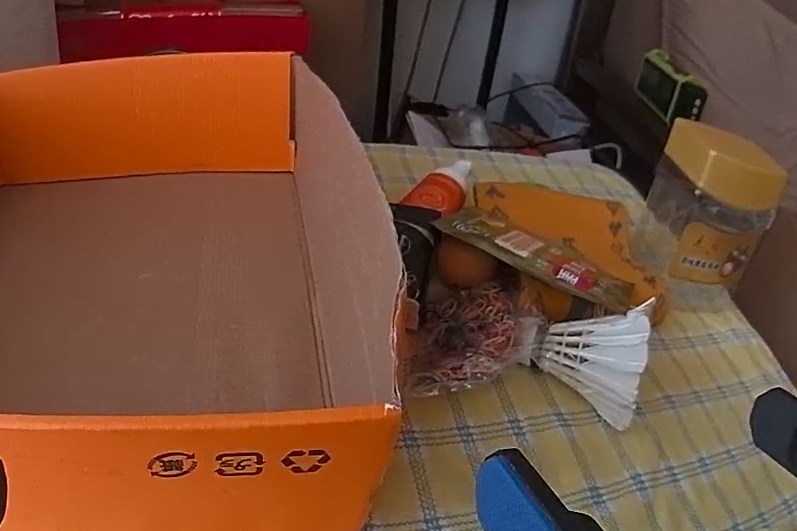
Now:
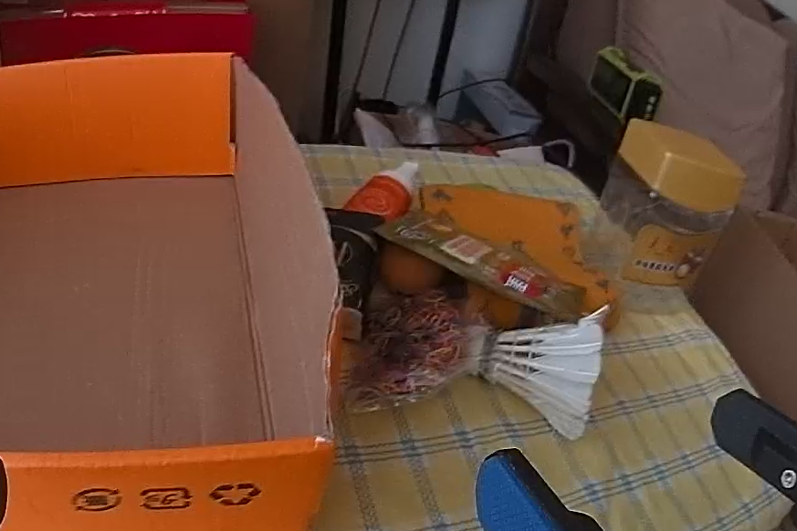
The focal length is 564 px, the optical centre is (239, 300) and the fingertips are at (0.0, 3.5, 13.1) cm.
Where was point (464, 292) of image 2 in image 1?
[518, 284]
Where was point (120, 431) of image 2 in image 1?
[189, 407]
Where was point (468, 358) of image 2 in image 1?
[522, 346]
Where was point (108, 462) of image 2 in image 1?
[188, 425]
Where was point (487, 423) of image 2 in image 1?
[539, 412]
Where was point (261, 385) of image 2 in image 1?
[322, 370]
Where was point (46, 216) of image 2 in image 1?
[110, 208]
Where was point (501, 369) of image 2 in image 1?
[552, 358]
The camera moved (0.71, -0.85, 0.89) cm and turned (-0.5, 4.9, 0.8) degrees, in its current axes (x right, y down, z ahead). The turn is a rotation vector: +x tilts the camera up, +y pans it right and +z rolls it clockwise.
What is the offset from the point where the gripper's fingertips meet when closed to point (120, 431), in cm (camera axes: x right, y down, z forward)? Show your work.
Match in image 1: (189, 407)
Lens distortion: too large to triangulate
Depth by eye ≈ 23.6 cm
Right of the camera ≈ -5.1 cm
Down from the camera ≈ 5.7 cm
Offset = (right, down, depth) - fingertips = (-5.1, 5.7, 23.6) - (0.0, 3.5, 13.1) = (-5.1, 2.2, 10.5) cm
If I closed now, would that point be between the fingertips? no
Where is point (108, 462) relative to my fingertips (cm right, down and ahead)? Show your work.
Match in image 1: (188, 425)
Lens distortion: too large to triangulate
Depth by eye ≈ 13.5 cm
Right of the camera ≈ -3.3 cm
Down from the camera ≈ 4.1 cm
Offset = (right, down, depth) - fingertips = (-3.3, 4.1, 13.5) - (0.0, 3.5, 13.1) = (-3.3, 0.6, 0.4) cm
If I closed now, would that point be between the fingertips? maybe
